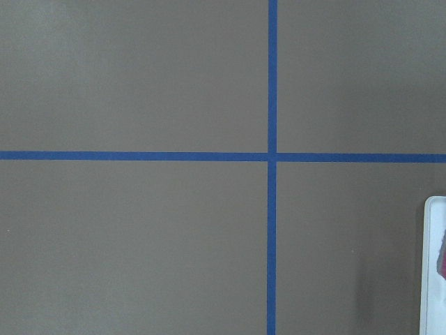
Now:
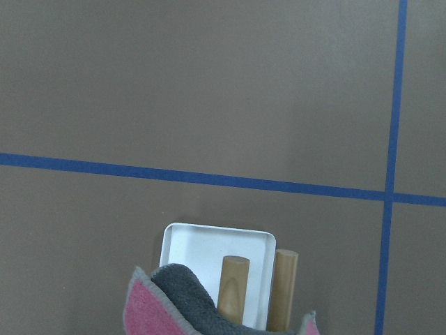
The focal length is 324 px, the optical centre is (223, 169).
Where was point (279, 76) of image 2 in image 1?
out of view
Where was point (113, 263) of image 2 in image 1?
[385, 230]
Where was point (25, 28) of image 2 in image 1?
[302, 58]
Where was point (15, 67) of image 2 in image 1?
[299, 88]
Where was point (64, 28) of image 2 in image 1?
[329, 53]
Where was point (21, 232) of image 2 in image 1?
[316, 210]
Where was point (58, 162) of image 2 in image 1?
[337, 156]
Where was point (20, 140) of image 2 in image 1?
[308, 142]
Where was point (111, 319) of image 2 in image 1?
[388, 274]
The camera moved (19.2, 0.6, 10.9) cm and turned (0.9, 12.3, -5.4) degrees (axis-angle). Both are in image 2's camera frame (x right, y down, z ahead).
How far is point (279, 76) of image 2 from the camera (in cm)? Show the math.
Same point in image 1: out of view, so can't triangulate
Estimated depth ≈ 32.3 cm
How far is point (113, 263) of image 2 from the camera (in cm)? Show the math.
Same point in image 1: (385, 230)
Lens distortion: small
Without the rotation = (385, 230) rotated by (-0.9, -12.3, 5.4) degrees = (300, 241)
Parallax in x = 300 - 113 = 187 px
Pixels from centre = 300 - 223 = 77 px
Depth = (focal length * move right - pixels from centre * move ahead) / parallax = (324 * 19.2 - 77 * 10.9) / 187 = (6220.8 - 839.3) / 187 = 5381.5 / 187 = 28.8 cm
